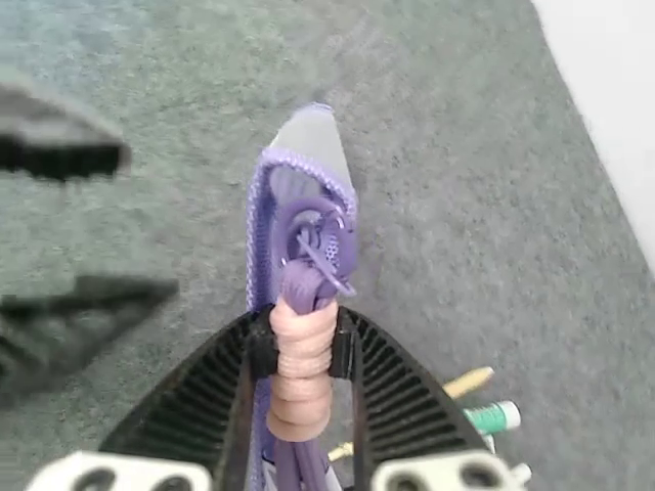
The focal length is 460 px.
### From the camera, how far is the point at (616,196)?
42.7 cm.

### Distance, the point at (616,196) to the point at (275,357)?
41.8 cm.

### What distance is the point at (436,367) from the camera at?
34.8 cm.

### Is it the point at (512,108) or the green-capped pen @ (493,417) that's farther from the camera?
The point at (512,108).

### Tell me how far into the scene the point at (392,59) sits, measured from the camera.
38.9 cm.

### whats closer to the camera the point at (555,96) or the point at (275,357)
The point at (275,357).

